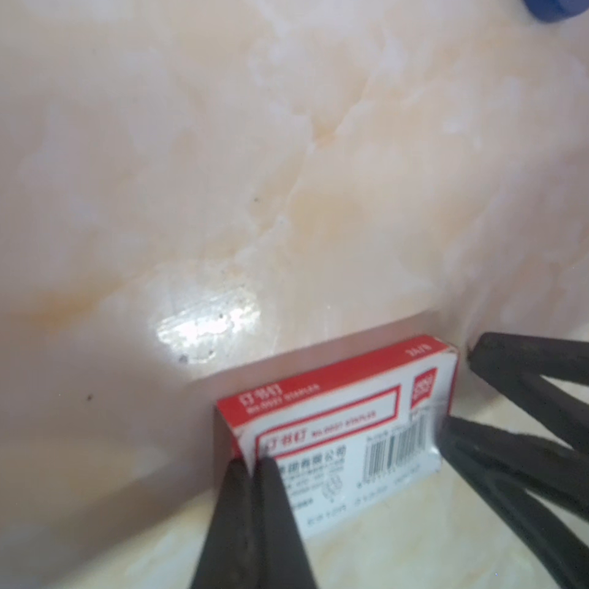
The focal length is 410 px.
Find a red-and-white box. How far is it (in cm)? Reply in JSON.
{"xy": [344, 422], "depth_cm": 10.2}
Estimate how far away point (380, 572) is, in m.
0.145
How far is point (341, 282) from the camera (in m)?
0.105
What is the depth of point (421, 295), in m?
0.121
